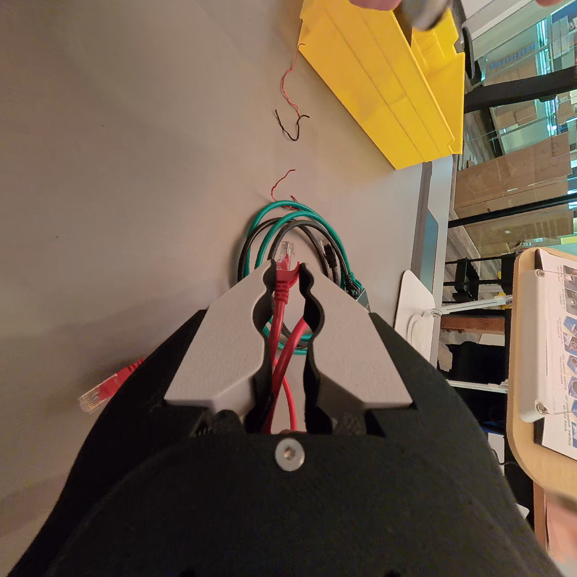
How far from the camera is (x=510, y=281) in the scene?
156.3 cm

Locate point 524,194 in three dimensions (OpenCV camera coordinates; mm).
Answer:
(2452, -974, 2511)

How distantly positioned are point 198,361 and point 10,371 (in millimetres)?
145

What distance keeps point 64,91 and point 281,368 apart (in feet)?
0.727

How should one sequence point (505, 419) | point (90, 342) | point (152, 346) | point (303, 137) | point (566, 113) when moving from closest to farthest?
point (90, 342), point (152, 346), point (303, 137), point (505, 419), point (566, 113)

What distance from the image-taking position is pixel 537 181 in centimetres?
242.7

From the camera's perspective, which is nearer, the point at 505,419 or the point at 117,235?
the point at 117,235

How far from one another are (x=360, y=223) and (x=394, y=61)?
0.617 ft

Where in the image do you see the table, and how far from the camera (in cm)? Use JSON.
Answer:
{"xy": [125, 156], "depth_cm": 17.7}

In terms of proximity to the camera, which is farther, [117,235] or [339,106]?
[339,106]

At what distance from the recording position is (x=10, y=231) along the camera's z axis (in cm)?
13.8

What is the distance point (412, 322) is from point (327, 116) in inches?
14.64

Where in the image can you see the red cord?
(282, 289)

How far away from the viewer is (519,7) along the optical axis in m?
3.192

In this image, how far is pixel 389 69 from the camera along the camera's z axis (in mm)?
292

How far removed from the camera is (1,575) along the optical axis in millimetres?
130

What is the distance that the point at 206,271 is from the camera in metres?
0.212

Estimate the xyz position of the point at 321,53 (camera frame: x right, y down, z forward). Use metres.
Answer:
(0.040, -0.287, 0.296)

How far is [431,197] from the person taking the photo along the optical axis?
1.905ft
